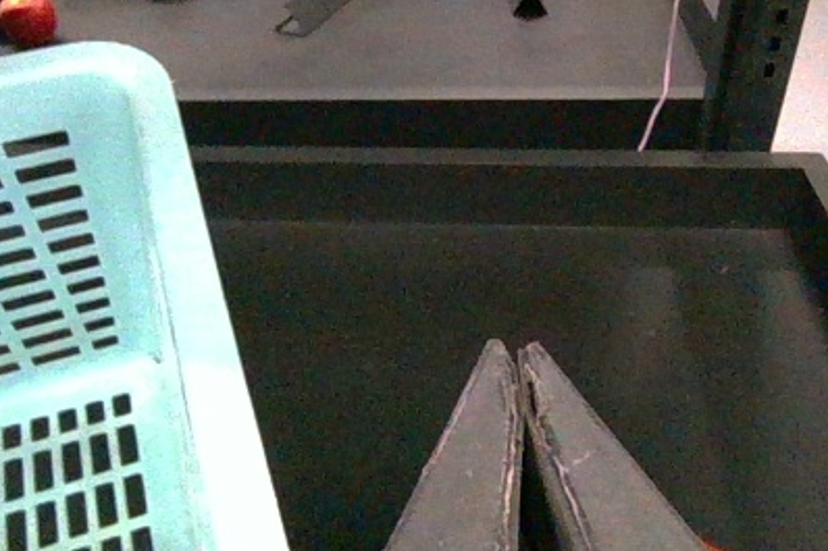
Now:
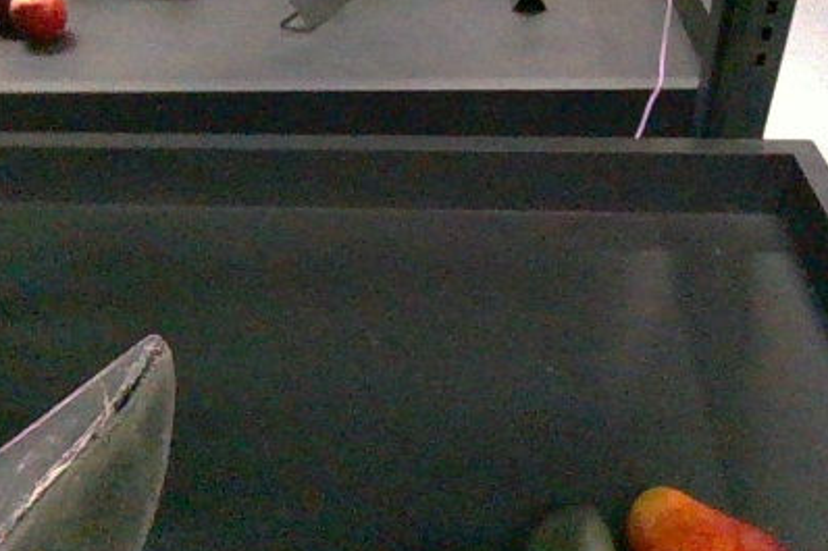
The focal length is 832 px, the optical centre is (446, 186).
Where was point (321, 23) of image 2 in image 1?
[317, 28]
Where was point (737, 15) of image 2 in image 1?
[745, 24]
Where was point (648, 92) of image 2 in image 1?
[653, 102]
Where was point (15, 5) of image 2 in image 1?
[3, 9]
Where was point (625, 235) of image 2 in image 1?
[628, 251]
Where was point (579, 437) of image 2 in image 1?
hidden
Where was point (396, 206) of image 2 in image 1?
[393, 220]
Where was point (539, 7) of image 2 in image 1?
[540, 11]
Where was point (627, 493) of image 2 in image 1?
hidden
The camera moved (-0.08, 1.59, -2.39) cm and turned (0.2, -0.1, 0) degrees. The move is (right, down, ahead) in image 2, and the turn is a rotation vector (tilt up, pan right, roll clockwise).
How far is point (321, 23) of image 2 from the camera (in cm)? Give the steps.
Match in image 1: (317, 28)
Lens distortion: small
With the camera's turn undone = (317, 28) rotated by (-0.2, 0.1, 0) degrees = (319, 31)
Shift in y = 31 - 23 = 8 px, too small to triangulate
Depth: about 119.1 cm
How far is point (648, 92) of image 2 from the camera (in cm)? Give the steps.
Match in image 1: (653, 102)
Lens distortion: small
With the camera's turn undone = (653, 102) rotated by (-0.2, 0.1, 0) degrees = (654, 105)
Shift in y = 105 - 92 = 13 px
Pixels from centre = 105 - 186 = -81 px
Depth = (focal length * move down - pixels from centre * move ahead) / shift = (832 * 1.59 - (-81) * (-2.39)) / 13 = (1322.88 - 193.59) / 13 = 1129.29 / 13 = 86.9 cm
